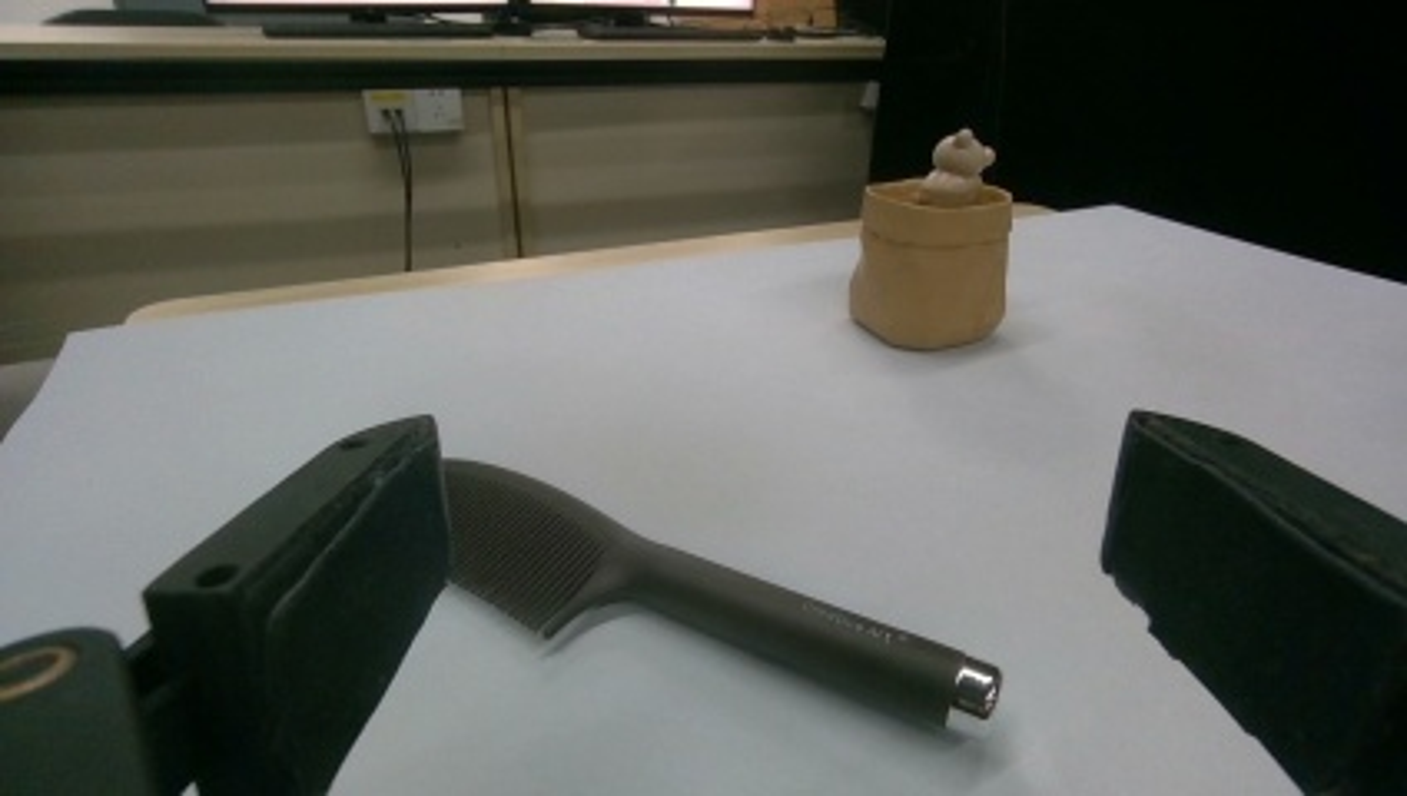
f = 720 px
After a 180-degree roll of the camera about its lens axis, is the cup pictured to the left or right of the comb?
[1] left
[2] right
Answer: [1]
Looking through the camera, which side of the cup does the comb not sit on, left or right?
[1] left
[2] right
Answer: [2]
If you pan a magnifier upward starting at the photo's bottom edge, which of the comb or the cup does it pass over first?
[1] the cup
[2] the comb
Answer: [2]
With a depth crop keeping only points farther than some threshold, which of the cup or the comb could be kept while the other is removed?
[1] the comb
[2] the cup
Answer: [2]
